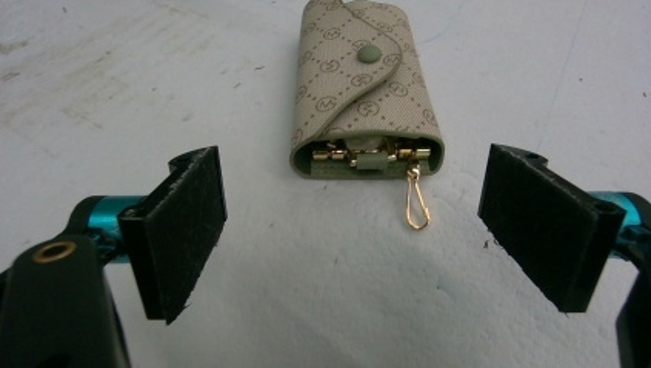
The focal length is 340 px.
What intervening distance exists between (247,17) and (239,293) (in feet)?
0.589

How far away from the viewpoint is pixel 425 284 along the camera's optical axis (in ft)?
0.384

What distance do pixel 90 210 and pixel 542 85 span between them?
0.680ft

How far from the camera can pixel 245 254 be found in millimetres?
123

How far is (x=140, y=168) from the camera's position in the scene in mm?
147

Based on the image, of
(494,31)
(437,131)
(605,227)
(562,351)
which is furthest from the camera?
(494,31)

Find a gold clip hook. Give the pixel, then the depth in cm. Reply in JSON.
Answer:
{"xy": [416, 208], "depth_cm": 13.5}

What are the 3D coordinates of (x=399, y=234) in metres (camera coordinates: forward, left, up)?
(0.128, -0.028, -0.019)

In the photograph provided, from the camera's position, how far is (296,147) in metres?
0.125

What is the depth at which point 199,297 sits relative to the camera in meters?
0.114

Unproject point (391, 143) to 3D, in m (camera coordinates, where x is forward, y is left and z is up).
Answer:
(0.135, -0.027, 0.016)

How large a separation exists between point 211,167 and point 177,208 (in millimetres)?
22

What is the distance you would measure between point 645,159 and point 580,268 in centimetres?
12.3

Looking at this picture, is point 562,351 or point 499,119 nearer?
point 562,351

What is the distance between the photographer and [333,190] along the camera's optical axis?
0.459 ft

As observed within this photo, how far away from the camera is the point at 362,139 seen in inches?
5.11

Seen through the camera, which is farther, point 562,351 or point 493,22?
point 493,22

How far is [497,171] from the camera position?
97 millimetres
